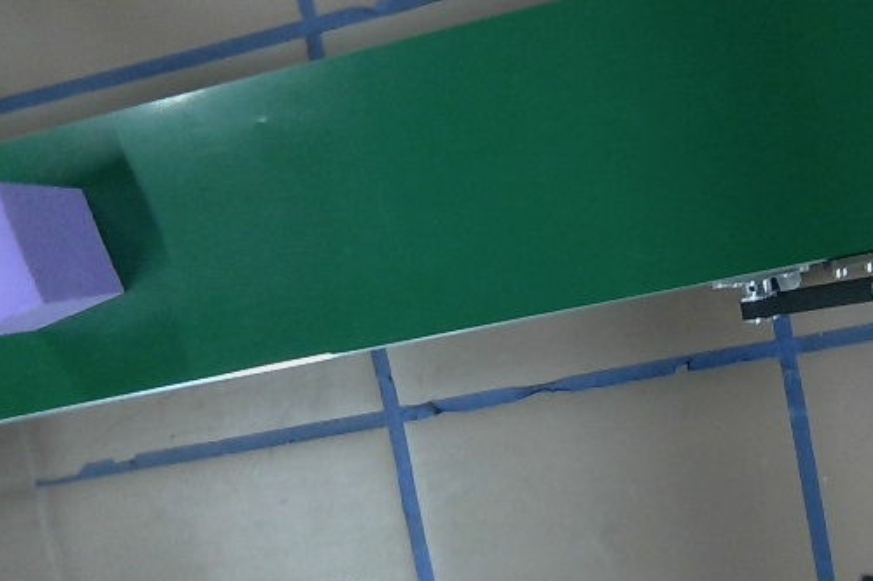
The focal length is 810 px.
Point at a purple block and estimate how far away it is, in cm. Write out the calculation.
Pixel: (48, 267)
Edges: (53, 187), (53, 321)
Size in the image = 321 - 187 = 134 px
Actual size: about 6.7 cm
Depth = focal length * actual size / size in the image = 810 * 6.7 / 134 = 40.5 cm
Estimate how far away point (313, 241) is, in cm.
40.3
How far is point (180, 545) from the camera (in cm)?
50.9
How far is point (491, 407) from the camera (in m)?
0.47
